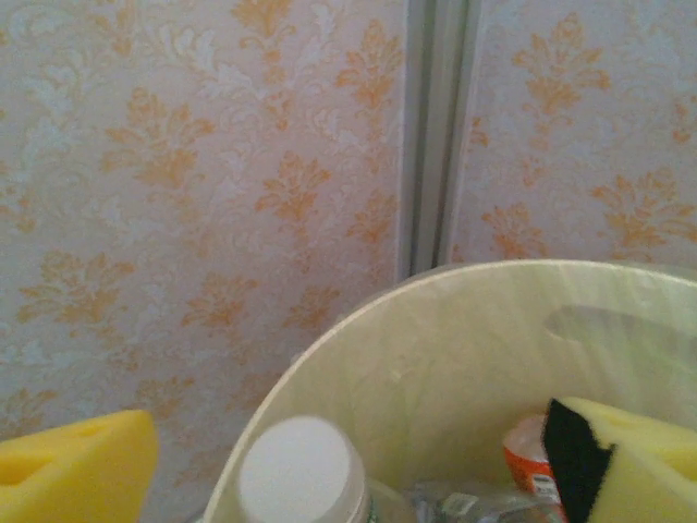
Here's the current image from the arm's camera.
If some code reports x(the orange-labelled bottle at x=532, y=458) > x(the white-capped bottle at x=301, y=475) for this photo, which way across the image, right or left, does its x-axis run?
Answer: Right
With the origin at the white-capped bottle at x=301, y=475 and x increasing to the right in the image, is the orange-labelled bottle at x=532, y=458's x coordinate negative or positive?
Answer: Positive
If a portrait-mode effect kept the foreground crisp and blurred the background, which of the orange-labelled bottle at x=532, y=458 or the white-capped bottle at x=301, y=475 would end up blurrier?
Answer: The orange-labelled bottle
